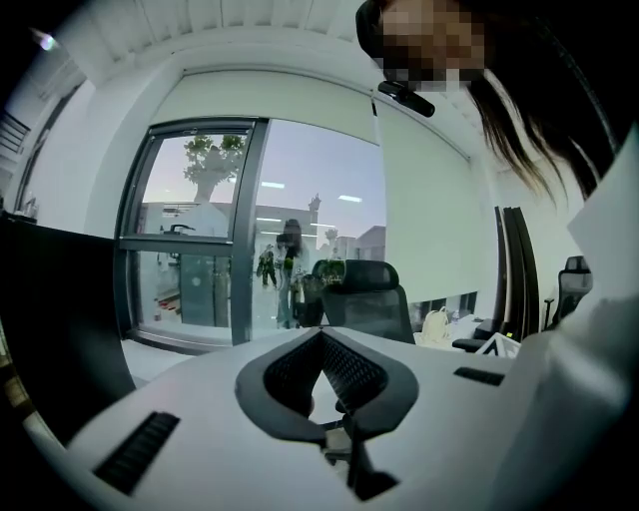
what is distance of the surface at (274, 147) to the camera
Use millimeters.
~802 mm
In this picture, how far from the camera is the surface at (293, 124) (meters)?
~0.816 m
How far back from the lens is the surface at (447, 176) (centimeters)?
~120.3 cm
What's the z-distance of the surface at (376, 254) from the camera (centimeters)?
~96.0 cm
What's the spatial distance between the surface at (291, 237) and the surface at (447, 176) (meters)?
~1.727 m
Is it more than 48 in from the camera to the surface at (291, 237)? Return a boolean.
false
